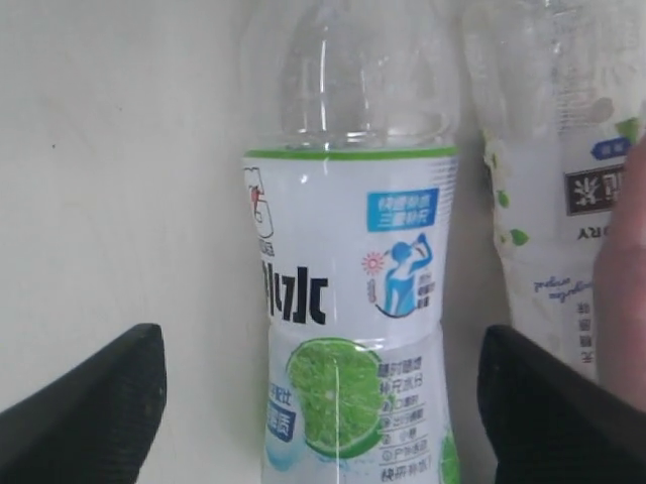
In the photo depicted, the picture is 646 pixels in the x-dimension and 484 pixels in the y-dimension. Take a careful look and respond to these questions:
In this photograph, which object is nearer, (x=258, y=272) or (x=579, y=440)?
(x=579, y=440)

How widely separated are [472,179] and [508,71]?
5.0 centimetres

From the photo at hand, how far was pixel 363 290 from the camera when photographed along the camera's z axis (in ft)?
0.466

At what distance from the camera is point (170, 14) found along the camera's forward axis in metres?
0.168

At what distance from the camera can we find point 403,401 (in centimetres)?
15.0

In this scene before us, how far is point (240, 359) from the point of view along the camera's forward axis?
195 mm

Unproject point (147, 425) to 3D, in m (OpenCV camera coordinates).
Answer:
(-0.037, 0.044, 0.108)

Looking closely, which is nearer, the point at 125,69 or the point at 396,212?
the point at 396,212

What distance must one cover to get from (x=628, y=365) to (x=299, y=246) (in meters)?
0.100

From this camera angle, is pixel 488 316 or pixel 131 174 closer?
pixel 131 174

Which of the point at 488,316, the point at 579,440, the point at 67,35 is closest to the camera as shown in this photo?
the point at 579,440

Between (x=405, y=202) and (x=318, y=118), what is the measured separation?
3.3 centimetres

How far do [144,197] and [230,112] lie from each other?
0.043 m

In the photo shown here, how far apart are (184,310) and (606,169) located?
16.2 cm

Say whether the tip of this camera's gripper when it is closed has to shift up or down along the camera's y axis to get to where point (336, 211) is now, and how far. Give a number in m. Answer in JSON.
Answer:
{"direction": "up", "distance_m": 0.037}

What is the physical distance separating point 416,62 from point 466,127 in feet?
0.314

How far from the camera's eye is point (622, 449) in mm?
69

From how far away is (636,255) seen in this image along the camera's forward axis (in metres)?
0.139

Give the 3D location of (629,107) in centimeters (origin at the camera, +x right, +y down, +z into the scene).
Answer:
(11.9, -4.5, 19.4)

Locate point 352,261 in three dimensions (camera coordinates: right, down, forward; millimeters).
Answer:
(9, 11, 140)

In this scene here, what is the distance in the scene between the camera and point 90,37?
159mm

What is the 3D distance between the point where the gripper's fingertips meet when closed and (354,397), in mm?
33

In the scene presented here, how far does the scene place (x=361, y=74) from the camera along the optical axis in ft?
0.453

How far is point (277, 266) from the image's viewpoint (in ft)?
0.495

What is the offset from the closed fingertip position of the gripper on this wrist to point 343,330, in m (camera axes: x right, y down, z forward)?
(0.005, -0.003, 0.025)

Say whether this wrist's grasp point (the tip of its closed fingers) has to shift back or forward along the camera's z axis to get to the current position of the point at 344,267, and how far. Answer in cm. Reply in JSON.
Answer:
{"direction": "forward", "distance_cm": 2.0}

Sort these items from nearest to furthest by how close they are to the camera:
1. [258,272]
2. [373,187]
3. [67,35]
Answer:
1. [373,187]
2. [67,35]
3. [258,272]
